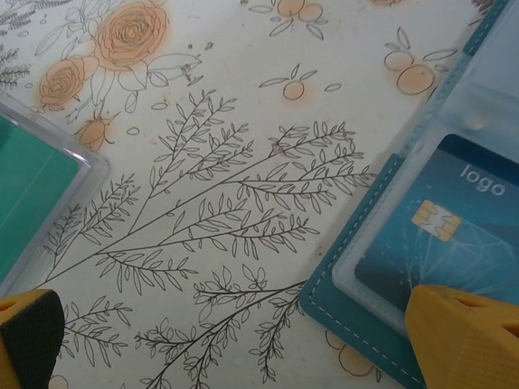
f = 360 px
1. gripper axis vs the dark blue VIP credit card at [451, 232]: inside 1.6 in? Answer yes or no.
no
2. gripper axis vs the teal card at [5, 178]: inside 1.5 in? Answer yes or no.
no
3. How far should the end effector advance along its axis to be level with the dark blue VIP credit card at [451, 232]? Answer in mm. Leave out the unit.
16
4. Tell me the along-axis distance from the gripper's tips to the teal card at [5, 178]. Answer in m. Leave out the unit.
0.047
